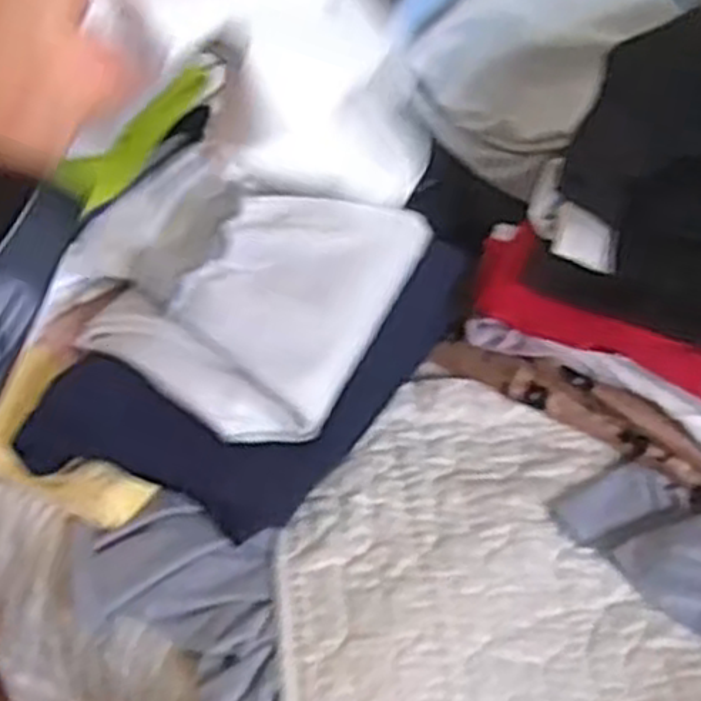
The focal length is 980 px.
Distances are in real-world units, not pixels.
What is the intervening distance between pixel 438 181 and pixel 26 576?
454 mm

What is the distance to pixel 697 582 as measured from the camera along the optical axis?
2.077 feet

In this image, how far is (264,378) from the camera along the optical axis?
667 millimetres

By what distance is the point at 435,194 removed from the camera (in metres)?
0.844

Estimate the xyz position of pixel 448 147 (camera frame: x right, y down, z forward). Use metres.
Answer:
(0.077, -0.162, 0.776)

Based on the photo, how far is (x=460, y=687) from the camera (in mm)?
606

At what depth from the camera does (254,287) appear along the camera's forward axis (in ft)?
2.266

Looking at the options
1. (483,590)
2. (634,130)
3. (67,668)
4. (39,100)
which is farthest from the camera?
(67,668)

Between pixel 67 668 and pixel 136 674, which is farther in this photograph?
pixel 67 668

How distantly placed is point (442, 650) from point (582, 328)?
231 mm

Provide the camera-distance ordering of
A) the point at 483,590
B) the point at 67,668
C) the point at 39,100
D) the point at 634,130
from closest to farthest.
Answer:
the point at 39,100 → the point at 634,130 → the point at 483,590 → the point at 67,668

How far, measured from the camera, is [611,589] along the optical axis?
2.142ft

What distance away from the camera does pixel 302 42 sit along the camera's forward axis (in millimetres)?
379

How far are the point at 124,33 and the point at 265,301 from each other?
0.356 metres

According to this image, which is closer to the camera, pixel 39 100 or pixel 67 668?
pixel 39 100

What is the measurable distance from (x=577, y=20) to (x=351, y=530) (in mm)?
444

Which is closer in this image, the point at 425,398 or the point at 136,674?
the point at 136,674

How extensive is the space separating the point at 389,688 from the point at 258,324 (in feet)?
0.800

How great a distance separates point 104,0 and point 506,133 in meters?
0.476

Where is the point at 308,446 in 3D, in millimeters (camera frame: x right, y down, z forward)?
(-29, 62, 662)

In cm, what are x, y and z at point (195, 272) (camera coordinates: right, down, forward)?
(-11.0, -5.6, 69.2)

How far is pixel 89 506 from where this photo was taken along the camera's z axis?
676 mm

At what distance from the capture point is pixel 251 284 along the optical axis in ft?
2.266
